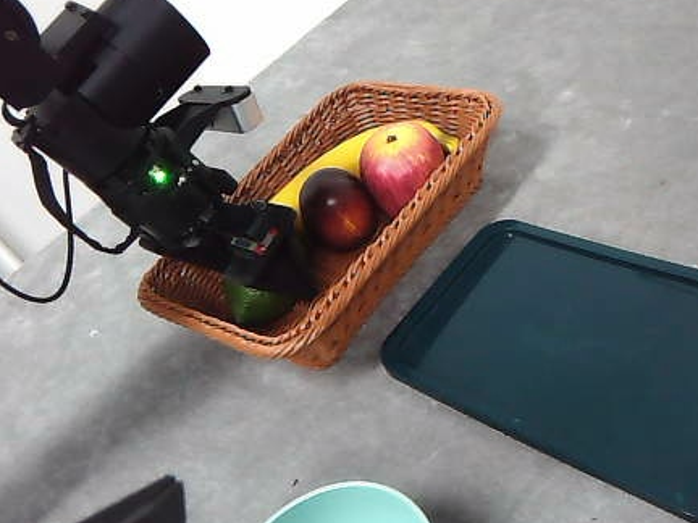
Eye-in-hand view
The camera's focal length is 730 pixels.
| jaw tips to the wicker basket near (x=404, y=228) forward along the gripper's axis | 0.403 m |
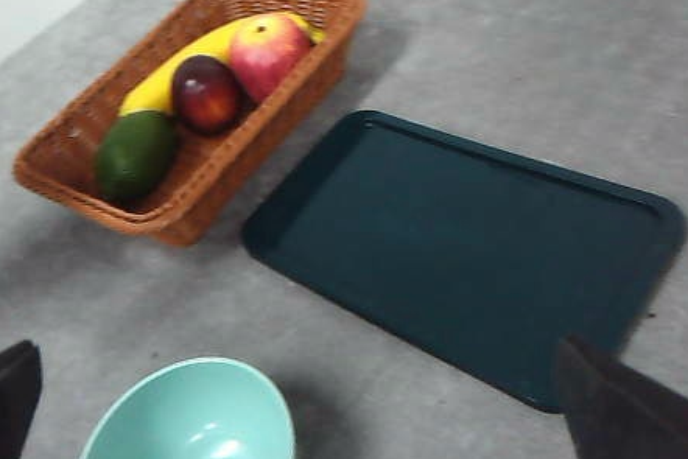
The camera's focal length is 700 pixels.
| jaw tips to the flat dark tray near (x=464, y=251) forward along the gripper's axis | 0.310 m |
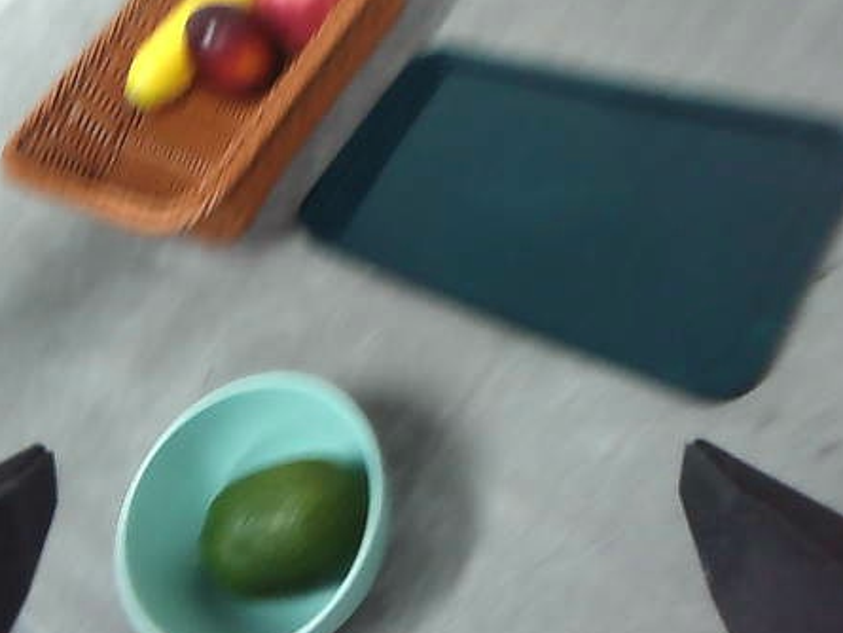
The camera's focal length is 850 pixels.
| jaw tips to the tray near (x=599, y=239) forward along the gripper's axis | 0.293 m |
